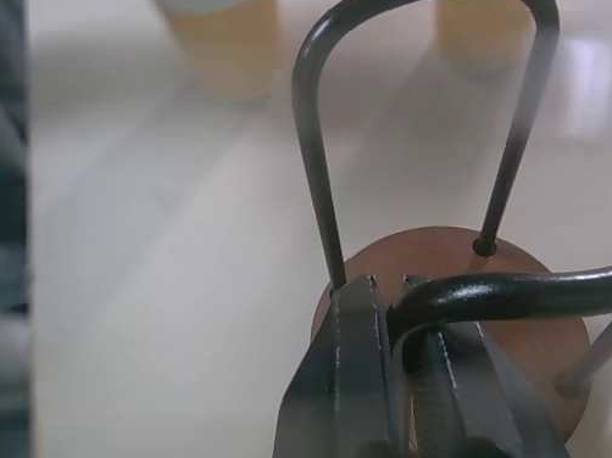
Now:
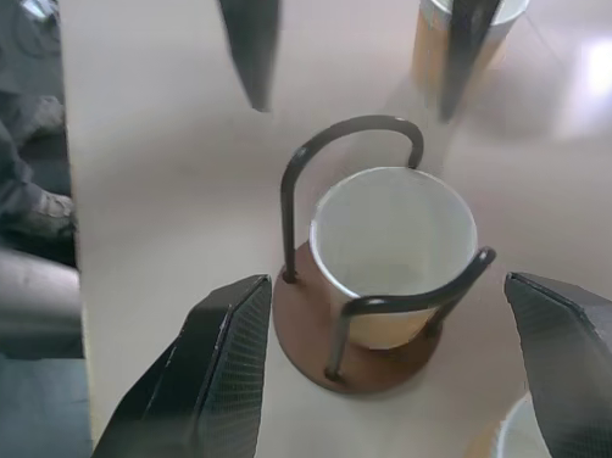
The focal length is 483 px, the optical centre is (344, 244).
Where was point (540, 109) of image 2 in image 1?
out of view
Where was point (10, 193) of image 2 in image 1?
hidden
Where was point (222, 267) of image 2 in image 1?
[205, 316]
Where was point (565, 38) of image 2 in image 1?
out of view
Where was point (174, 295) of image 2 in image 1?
[146, 357]
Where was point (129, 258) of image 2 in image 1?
[93, 312]
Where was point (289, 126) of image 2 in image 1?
[289, 127]
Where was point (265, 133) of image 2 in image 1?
[259, 139]
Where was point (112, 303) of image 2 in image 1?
[70, 373]
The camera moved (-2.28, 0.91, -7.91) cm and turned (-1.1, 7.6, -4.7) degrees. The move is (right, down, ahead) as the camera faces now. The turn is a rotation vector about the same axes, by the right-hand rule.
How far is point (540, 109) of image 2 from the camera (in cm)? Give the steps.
Same point in image 1: out of view, so can't triangulate
Depth ~ 38.7 cm
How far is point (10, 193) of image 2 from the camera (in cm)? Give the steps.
Same point in image 1: hidden, so can't triangulate
Depth ~ 91.8 cm
